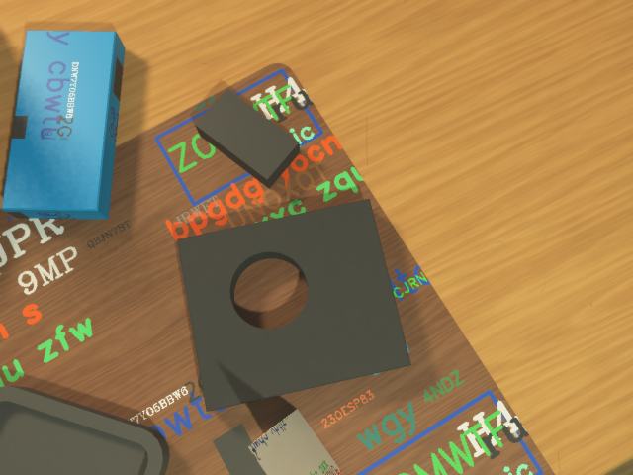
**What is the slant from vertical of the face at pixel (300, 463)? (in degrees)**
16

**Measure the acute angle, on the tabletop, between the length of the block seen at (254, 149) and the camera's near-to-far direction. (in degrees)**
52

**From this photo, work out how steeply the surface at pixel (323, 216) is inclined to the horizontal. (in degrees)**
0

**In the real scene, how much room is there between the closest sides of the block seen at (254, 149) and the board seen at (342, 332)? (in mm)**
26

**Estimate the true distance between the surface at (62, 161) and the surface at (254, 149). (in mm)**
119

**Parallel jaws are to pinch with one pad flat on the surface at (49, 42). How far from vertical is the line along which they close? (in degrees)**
0

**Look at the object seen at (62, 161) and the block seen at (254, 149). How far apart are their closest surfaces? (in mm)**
55

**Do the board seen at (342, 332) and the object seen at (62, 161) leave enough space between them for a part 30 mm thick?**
yes

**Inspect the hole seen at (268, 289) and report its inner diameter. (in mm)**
46

